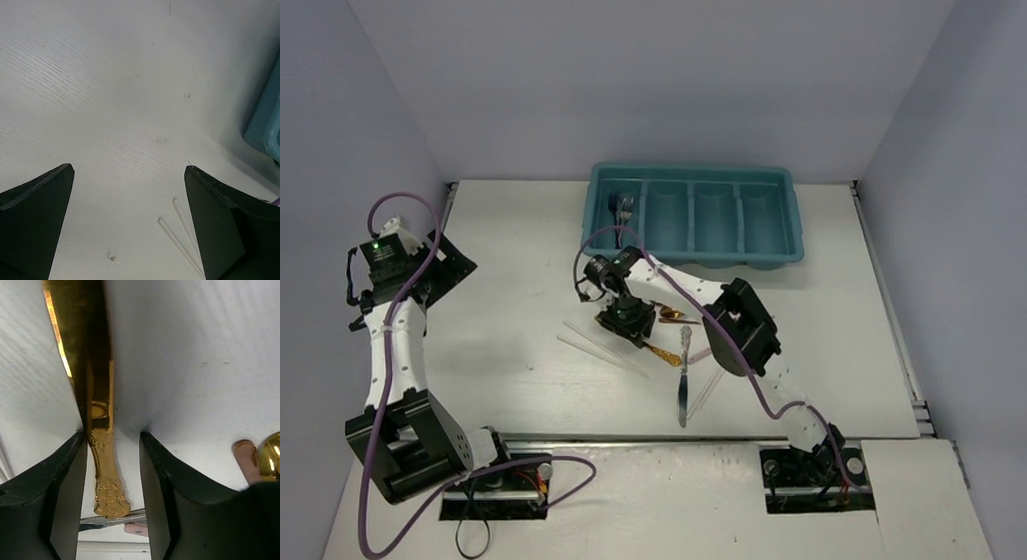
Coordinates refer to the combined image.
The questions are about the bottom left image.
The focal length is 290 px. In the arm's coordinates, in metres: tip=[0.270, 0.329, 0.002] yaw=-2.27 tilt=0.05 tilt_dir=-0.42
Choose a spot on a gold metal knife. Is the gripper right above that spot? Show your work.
Gold metal knife: at (72, 310)
Where the gripper would land: (112, 438)
Error right in the image ≈ -0.012 m
Error up in the image ≈ 0.073 m
Image right, in the arm's axes = (cos(yaw), sin(yaw)) = (cos(-2.27), sin(-2.27)) = (-0.644, -0.765)
Image up, in the arm's axes = (-sin(yaw), cos(yaw)) = (0.765, -0.644)
Move = error right × image right + error up × image up = -0.012 × (-0.644, -0.765) + 0.073 × (0.765, -0.644) = (0.064, -0.038) m
Target = tip + move = (0.270, 0.329) + (0.064, -0.038) = (0.334, 0.291) m
Distance to move = √(0.064² + (-0.038)²) = 0.074 m
Lined up (within 0.02 m)? 0.074 ≥ 0.02, so no
